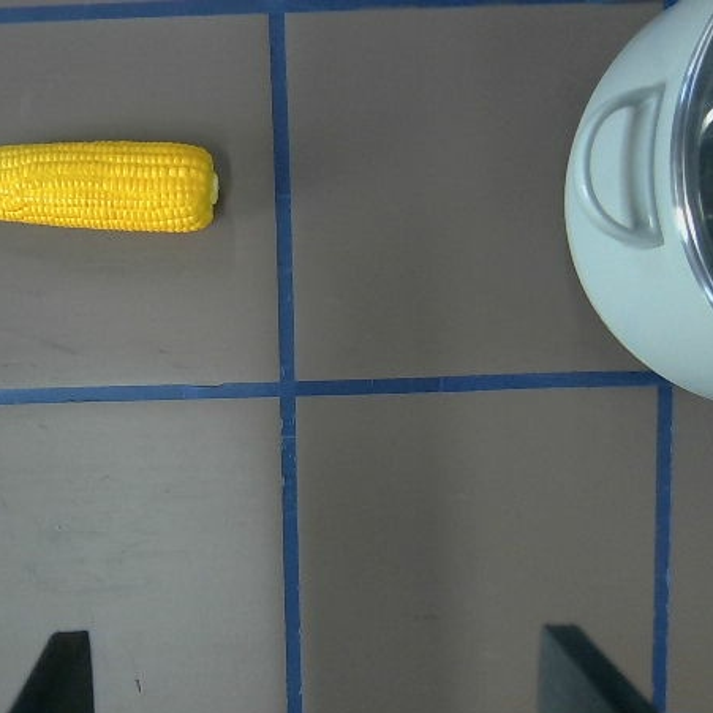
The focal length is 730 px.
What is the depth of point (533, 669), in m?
0.48
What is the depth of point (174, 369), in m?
0.47
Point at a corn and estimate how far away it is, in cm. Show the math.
Location: (95, 185)
Opposite edges: (63, 224), (65, 142)
Size in pixels = sqrt((65 - 63)^2 + (224 - 142)^2) = 82 px
Real size ≈ 4.7 cm
Depth = focal length * real size / size in pixels = 730 * 4.7 / 82 = 41.8 cm
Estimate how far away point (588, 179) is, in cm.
33.3
